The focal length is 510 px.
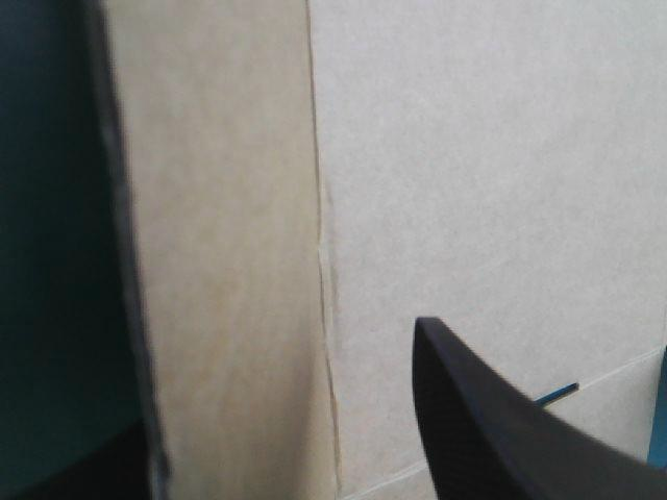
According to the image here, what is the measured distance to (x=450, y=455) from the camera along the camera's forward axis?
3.57 inches

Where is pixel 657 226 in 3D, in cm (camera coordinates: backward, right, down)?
(-23.7, 14.9, 0.1)

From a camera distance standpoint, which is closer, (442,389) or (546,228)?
(442,389)

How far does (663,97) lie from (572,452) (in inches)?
7.89

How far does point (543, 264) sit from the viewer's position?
20.6 cm

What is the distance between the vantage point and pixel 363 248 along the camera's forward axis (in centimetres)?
16.4

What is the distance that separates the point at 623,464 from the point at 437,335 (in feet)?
0.147

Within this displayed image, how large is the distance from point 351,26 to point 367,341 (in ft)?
0.326

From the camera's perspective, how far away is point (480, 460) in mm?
73

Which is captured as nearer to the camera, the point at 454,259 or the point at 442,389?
the point at 442,389

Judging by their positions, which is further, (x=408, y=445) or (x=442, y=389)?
(x=408, y=445)

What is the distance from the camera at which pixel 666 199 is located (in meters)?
0.235

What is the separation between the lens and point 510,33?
0.169 metres

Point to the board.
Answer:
[469, 156]

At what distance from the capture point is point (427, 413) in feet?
0.342

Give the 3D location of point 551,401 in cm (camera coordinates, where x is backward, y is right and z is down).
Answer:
(-23.3, 10.0, 8.0)

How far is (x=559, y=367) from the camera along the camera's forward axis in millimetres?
229
